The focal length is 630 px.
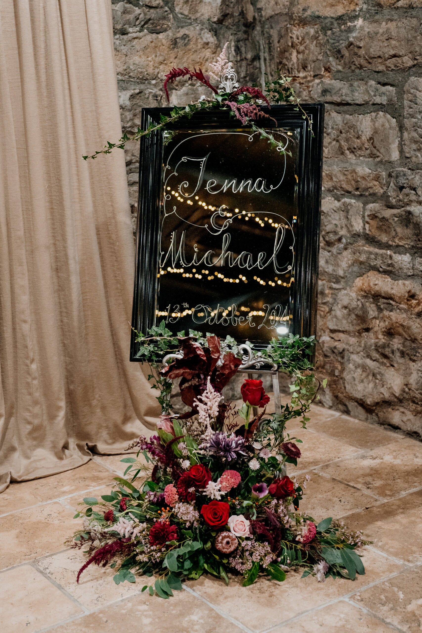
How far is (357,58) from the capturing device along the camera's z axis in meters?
2.87

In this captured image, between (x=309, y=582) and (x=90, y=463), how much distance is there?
1.17 meters

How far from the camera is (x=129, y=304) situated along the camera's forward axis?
2.75 metres

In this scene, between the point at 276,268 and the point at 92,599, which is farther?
the point at 276,268

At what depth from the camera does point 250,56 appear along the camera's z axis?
3.25 meters

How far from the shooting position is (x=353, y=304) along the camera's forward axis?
3023 mm

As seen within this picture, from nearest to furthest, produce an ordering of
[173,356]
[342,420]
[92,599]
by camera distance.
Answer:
[92,599], [173,356], [342,420]

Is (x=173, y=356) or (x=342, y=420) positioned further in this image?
(x=342, y=420)

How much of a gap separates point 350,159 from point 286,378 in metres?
1.20

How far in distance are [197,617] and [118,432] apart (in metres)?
1.24

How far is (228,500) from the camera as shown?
1.83m

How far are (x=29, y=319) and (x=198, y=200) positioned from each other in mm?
897

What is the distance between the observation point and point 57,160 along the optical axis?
8.39 ft

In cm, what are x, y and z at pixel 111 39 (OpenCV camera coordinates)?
(-42, -115, 261)

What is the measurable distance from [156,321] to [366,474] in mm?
1058

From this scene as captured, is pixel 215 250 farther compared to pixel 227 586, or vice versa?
pixel 215 250

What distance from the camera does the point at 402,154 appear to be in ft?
9.03

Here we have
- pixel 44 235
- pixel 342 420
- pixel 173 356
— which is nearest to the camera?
pixel 173 356

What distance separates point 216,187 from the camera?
2.12 metres

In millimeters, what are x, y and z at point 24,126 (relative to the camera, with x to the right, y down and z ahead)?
(-736, -750, 2475)

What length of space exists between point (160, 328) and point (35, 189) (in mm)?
878

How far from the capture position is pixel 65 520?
85.1 inches

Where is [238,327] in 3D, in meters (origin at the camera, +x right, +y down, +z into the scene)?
(0.09, 0.04, 2.09)
